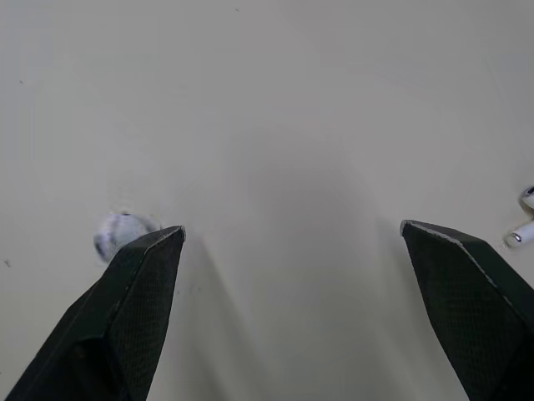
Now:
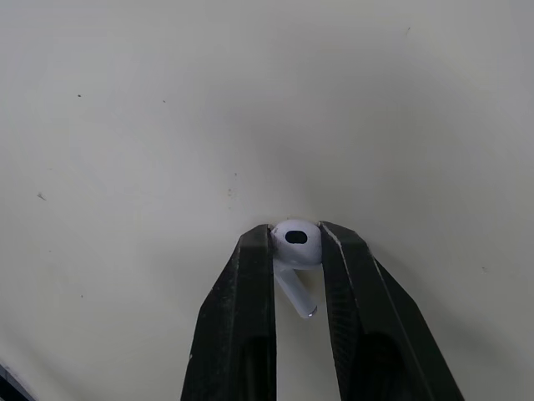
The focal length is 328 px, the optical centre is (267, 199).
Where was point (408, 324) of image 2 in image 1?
on the gripper
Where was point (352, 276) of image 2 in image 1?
on the gripper
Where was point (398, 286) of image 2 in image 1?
on the gripper
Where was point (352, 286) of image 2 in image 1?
on the gripper
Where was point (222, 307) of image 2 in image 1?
on the gripper
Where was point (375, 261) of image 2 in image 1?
on the gripper
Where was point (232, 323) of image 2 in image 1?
on the gripper
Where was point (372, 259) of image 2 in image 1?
on the gripper
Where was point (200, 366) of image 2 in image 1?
on the gripper
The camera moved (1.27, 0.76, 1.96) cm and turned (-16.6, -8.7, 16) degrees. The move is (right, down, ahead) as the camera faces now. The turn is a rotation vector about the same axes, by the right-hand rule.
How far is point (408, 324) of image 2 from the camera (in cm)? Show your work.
In image 1: it moves with the camera, so can't triangulate
Depth by eye ≈ 6.2 cm
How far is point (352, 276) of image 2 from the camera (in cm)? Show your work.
In image 1: it moves with the camera, so can't triangulate
Depth by eye ≈ 6.9 cm
